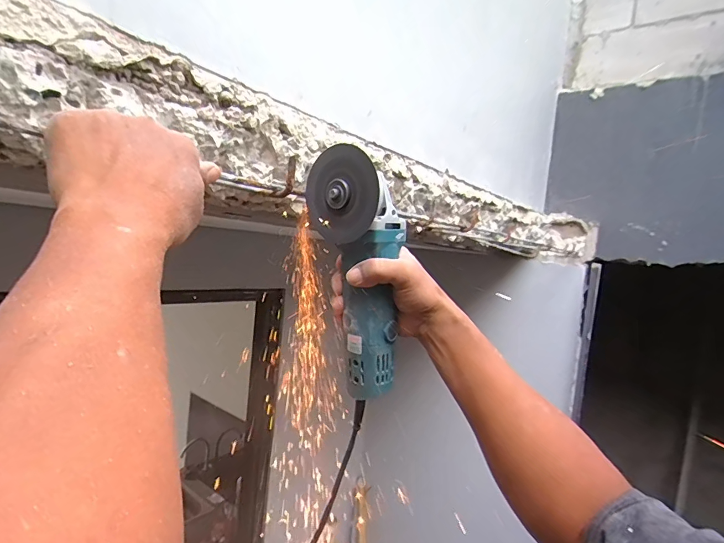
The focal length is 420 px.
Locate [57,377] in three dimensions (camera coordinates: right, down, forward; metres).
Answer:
(-0.097, 0.034, 0.134)

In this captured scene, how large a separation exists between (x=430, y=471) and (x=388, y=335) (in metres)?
1.839

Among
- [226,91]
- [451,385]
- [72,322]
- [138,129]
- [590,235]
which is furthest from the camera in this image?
[590,235]

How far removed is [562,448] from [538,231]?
1378 millimetres

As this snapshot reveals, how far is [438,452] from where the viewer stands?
201.1 centimetres

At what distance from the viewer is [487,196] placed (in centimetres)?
122.8

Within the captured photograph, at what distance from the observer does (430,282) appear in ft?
1.521

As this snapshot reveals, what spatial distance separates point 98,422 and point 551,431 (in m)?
0.391

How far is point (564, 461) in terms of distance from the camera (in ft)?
1.264

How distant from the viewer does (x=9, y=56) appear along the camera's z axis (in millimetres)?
361

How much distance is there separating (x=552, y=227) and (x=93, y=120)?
1.673 m

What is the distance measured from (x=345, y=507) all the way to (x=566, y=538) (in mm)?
2062

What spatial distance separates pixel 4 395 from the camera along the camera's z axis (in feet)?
0.398

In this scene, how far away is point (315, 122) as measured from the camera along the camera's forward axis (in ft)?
2.149

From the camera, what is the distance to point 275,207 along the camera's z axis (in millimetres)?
700

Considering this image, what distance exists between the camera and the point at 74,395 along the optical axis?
13.3 cm

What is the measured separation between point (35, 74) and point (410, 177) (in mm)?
647

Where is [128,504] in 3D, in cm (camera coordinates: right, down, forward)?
(-6.5, 6.4, 11.6)

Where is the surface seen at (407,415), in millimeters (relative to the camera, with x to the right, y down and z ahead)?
(220, 698, 2040)

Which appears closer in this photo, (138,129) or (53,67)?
(138,129)

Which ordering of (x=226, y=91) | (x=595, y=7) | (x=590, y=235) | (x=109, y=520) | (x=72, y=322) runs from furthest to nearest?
(x=595, y=7)
(x=590, y=235)
(x=226, y=91)
(x=72, y=322)
(x=109, y=520)

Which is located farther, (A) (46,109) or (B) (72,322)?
(A) (46,109)

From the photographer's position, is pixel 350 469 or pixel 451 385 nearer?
pixel 451 385
